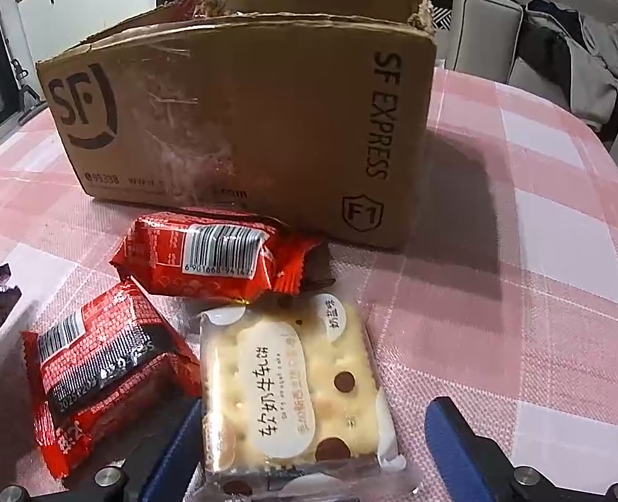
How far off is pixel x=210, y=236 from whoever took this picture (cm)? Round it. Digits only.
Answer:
16
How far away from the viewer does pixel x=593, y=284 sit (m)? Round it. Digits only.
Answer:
0.19
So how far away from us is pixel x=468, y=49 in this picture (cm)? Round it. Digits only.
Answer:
123
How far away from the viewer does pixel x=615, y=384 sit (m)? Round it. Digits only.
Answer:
0.14
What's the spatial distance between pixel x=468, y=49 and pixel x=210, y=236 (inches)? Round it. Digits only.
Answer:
60
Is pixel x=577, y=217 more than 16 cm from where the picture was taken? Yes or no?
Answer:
yes
